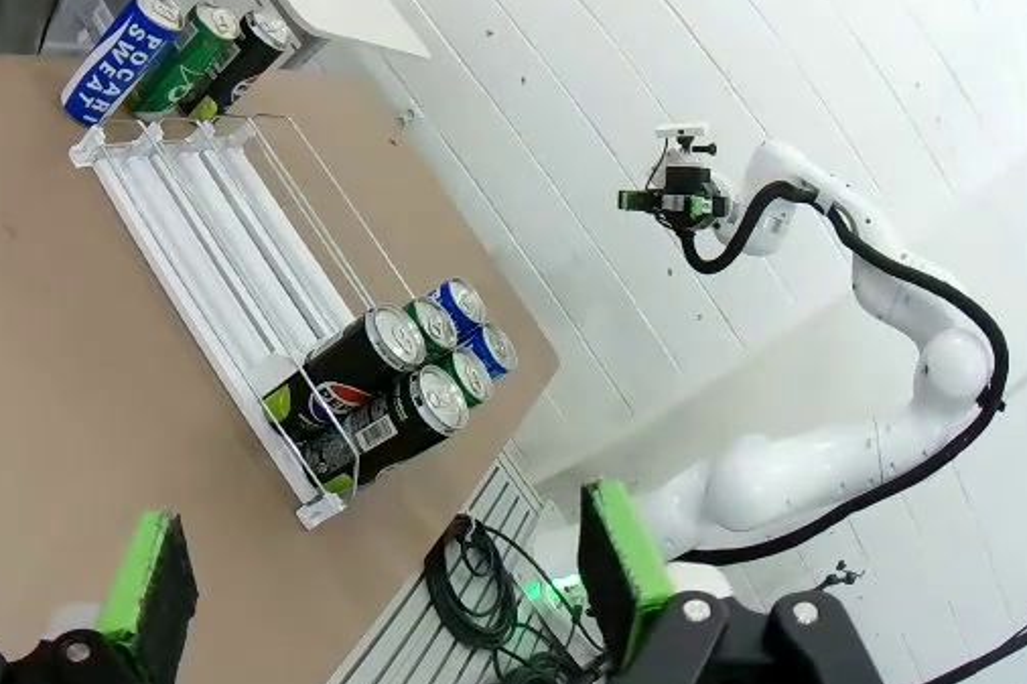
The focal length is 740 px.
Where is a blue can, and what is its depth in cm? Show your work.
Location: (455, 295)
Endpoints: (445, 284), (478, 328)
Size in the image = √((478 − 445)² + (328 − 284)²) = 55 px
True size ≈ 5.0 cm
Distance from the camera = focal length × true size / size in the image = 740 × 5.0 / 55 = 67.3 cm
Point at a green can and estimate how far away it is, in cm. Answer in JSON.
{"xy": [201, 51], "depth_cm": 64.3}
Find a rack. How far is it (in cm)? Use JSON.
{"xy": [193, 185], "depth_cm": 68.7}
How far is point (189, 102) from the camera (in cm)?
73.8
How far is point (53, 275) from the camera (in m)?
0.506
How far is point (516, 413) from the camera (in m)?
0.963
